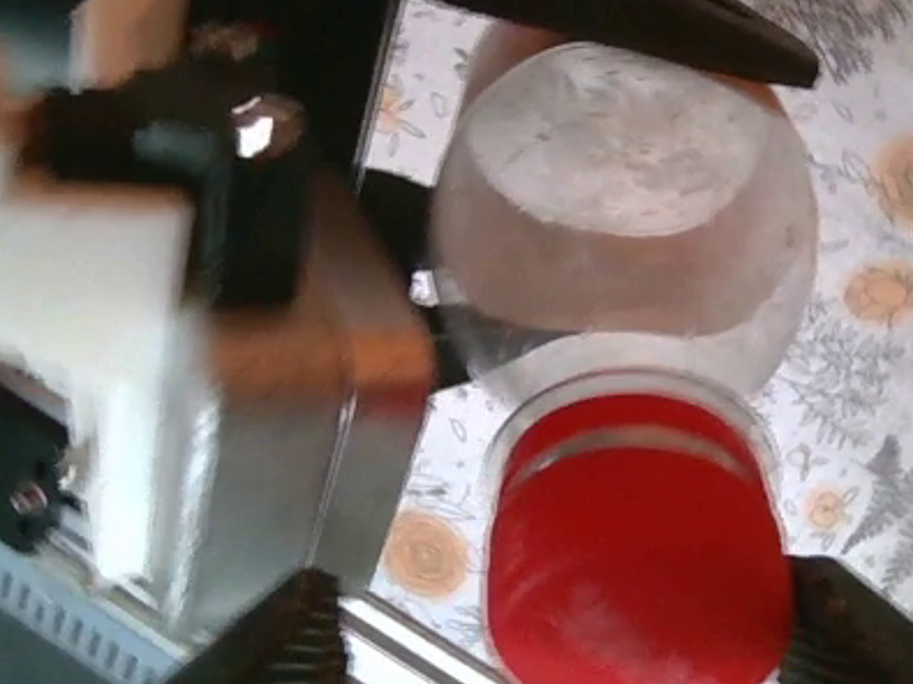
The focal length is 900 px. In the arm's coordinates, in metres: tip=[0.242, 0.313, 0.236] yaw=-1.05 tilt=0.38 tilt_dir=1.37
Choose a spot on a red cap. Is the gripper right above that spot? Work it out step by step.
Red cap: pixel (632, 562)
Spot straight below the gripper: (563, 605)
Gap right in the picture ≈ 0.008 m
Gap up in the picture ≈ 0.010 m
Picture right, in the arm's axes = (cos(yaw), sin(yaw)) = (cos(-1.05), sin(-1.05)) = (0.498, -0.867)
Picture up, in the arm's axes = (-sin(yaw), cos(yaw)) = (0.867, 0.498)
Move = gap right × picture right + gap up × picture up = 0.008 × (0.498, -0.867) + 0.010 × (0.867, 0.498) = (0.013, -0.002) m
Goal = tip + move = (0.242, 0.313) + (0.013, -0.002) = (0.255, 0.311) m
Length of the move = √(0.013² + (-0.002)²) = 0.013 m
Lined up (within 0.02 m)? 0.013 < 0.02, so yes
